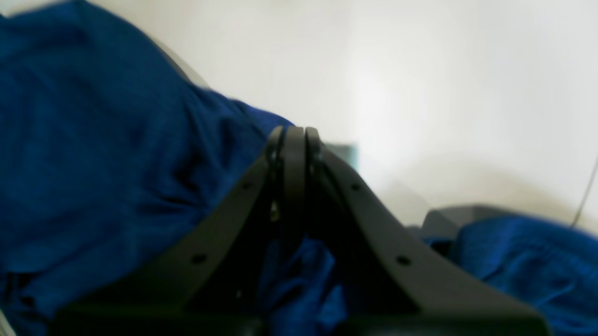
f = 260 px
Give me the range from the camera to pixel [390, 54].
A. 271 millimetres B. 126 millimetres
B
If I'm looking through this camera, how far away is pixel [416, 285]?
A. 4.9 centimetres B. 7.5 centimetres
A
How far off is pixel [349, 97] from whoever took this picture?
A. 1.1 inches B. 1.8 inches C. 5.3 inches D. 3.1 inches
C
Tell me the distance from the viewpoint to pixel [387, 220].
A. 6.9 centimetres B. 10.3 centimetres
A
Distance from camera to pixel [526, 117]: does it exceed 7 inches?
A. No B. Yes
A
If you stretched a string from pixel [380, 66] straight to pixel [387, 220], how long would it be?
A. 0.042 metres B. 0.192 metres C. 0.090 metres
C
